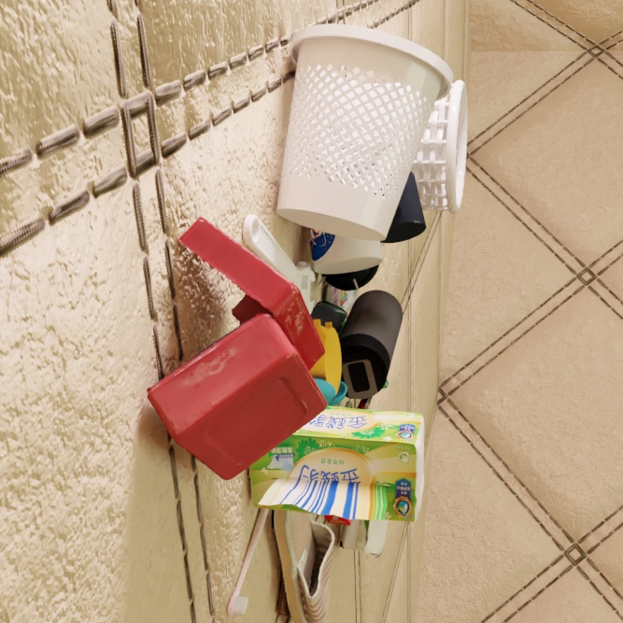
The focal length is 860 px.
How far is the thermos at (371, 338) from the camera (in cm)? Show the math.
Opposite edges: (380, 290), (352, 399)
Real span across the view: about 16.3 cm
Span in pixels = sqrt((380 - 352)^2 + (399 - 290)^2) = 113 px
Distance from the camera = focal length * real span / span in pixels = 860 * 16.3 / 113 = 124.1 cm
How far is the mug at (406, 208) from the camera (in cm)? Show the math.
Opposite edges: (413, 173), (384, 243)
Real span across the view: about 10.1 cm
Span in pixels = sqrt((413 - 384)^2 + (243 - 173)^2) = 76 px
Distance from the camera = focal length * real span / span in pixels = 860 * 10.1 / 76 = 114.3 cm
